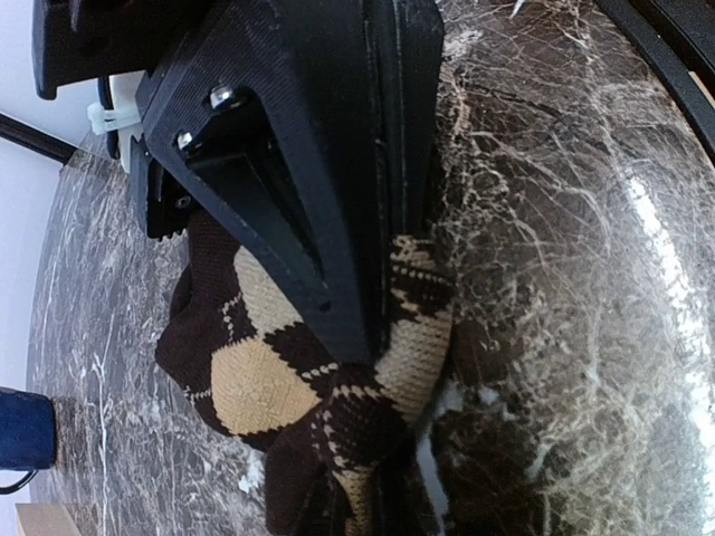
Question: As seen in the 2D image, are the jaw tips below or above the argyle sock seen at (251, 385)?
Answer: Below

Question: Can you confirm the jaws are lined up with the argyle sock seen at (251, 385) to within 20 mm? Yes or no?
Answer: No

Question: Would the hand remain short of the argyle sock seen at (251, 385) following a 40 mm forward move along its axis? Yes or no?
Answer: No

